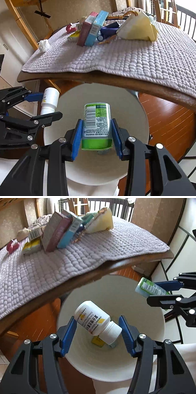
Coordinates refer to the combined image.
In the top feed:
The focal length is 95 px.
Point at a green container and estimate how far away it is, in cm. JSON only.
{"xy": [96, 127], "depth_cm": 9.6}
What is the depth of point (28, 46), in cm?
126.2
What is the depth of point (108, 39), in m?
0.213
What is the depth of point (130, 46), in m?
0.194
